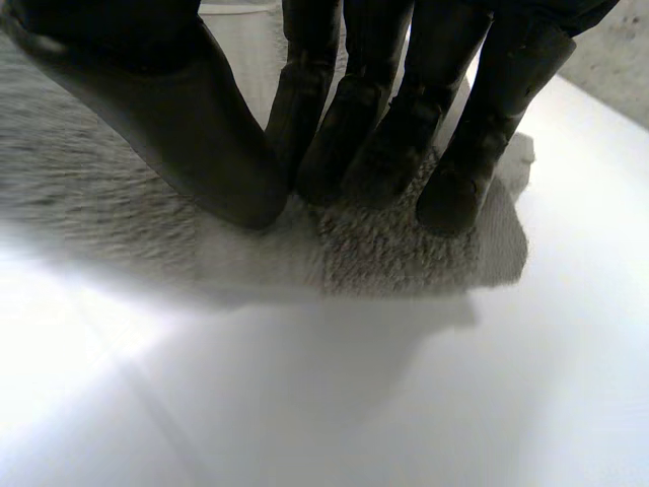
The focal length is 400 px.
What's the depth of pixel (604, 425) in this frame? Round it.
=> About 0.23 meters.
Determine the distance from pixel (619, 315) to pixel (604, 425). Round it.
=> About 0.09 meters.
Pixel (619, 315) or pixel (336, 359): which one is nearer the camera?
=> Pixel (336, 359).
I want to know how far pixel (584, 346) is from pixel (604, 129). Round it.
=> About 0.27 meters.
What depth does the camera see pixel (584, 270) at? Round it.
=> About 0.29 meters.
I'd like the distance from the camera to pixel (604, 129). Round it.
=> About 0.41 meters.
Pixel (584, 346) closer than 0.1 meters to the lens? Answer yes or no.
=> No.
